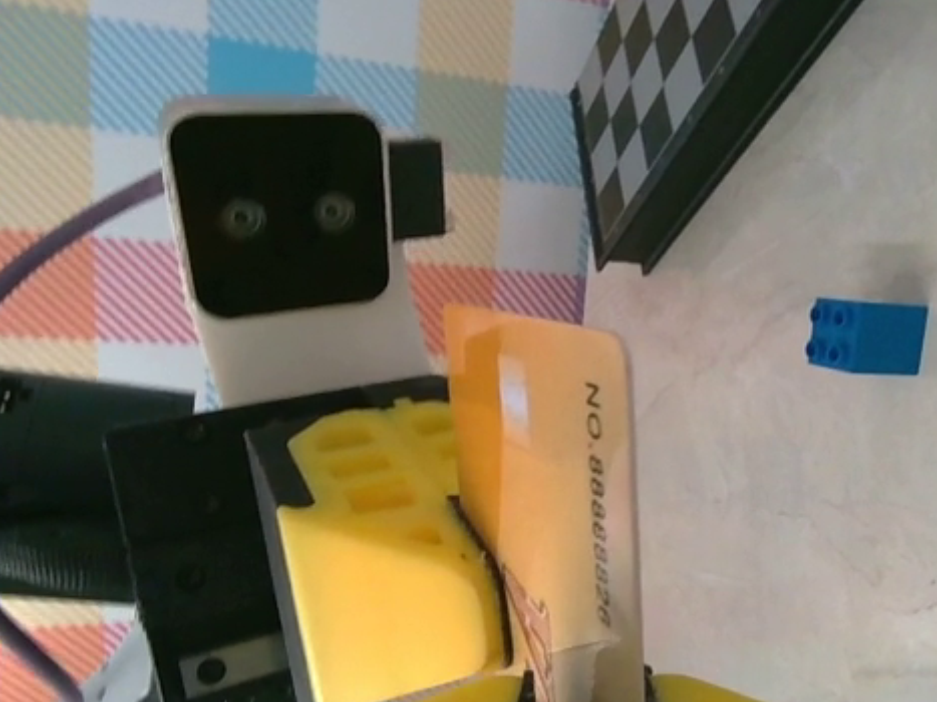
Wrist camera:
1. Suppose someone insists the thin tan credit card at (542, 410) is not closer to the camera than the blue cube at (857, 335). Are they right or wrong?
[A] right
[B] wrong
[B] wrong
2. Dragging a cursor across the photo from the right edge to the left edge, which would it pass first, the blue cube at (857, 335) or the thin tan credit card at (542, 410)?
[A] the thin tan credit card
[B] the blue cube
[B] the blue cube
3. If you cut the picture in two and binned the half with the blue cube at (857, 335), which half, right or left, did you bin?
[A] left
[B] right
[B] right
